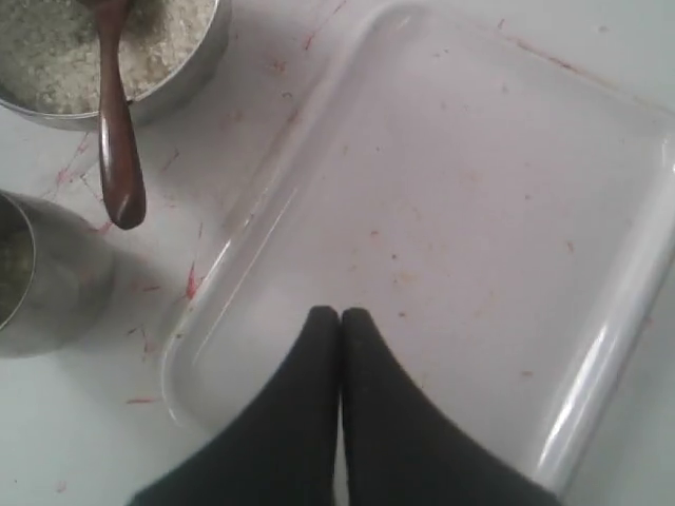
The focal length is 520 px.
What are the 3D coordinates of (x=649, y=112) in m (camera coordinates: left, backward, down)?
(-0.175, -0.293, -0.066)

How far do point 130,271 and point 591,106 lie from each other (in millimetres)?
271

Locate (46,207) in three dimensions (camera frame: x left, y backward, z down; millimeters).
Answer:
(143, -260, -11)

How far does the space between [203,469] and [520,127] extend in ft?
0.895

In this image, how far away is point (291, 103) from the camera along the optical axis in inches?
11.91

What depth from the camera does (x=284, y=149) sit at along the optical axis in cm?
29.5

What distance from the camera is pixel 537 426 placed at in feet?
0.828

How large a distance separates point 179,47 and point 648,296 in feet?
0.894

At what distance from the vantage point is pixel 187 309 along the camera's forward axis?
27.6 centimetres

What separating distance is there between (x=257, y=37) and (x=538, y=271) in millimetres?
210

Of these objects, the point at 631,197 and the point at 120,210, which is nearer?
the point at 120,210

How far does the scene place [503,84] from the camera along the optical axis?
0.988ft

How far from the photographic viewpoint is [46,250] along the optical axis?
230 mm

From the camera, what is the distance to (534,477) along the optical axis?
24.8 centimetres

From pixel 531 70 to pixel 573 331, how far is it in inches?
5.87

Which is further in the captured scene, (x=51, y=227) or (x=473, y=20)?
(x=473, y=20)

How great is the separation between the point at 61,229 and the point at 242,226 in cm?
8.7

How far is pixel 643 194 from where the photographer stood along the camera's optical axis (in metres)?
0.280

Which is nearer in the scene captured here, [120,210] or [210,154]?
[120,210]

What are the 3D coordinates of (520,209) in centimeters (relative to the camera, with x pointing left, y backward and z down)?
(-10.0, -28.1, -1.1)

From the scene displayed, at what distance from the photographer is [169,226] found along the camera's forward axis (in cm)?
28.8
